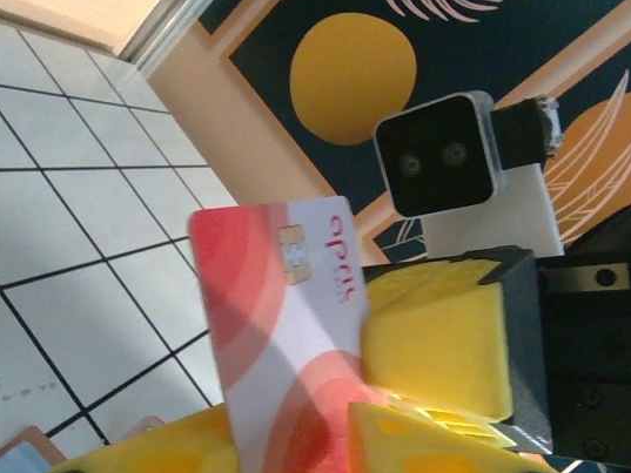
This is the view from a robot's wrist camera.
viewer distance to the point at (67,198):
40 centimeters.
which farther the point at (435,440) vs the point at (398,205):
The point at (398,205).
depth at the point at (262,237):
8 centimeters.
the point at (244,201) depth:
72 centimeters.
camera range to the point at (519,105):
18 centimeters.
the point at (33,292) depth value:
31 centimeters.
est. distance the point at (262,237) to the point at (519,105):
14 centimeters.
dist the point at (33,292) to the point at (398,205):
27 centimeters.
